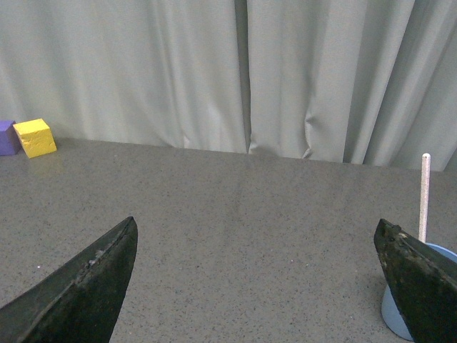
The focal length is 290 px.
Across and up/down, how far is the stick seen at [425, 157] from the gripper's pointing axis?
right by 7.6 inches, then down by 2.5 inches
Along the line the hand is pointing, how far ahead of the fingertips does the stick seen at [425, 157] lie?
around 7.2 inches
